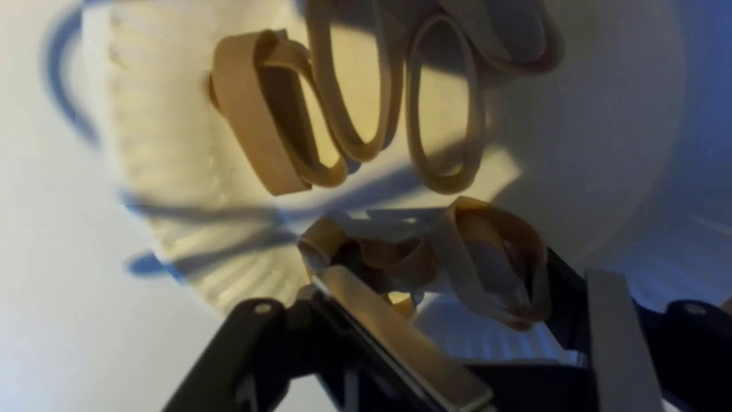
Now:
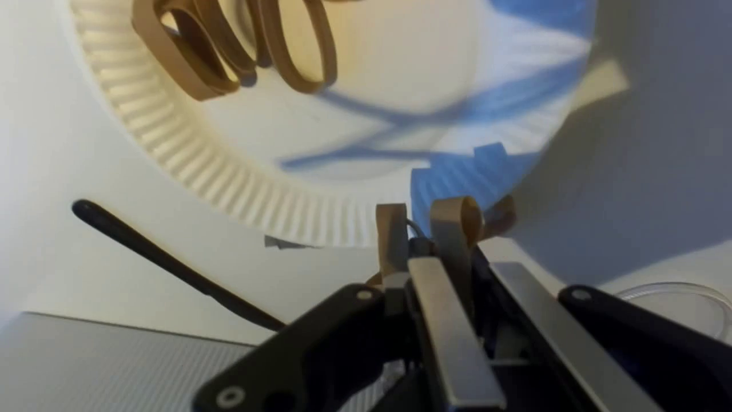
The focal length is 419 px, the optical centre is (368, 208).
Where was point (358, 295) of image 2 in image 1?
on the gripper
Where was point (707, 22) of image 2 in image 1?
out of view
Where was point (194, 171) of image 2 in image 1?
hidden
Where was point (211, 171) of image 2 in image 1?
hidden
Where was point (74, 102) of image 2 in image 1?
[179, 311]
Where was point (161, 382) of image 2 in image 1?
out of view
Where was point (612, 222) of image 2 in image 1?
out of view
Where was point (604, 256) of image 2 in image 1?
out of view
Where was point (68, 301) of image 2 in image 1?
out of view
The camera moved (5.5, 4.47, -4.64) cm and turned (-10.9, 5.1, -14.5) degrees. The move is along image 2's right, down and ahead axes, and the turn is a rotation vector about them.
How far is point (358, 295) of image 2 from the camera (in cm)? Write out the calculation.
In image 1: it moves with the camera, so can't triangulate
Depth: about 11.6 cm
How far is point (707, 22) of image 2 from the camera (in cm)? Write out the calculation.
In image 1: out of view, so can't triangulate
Depth: about 17.2 cm
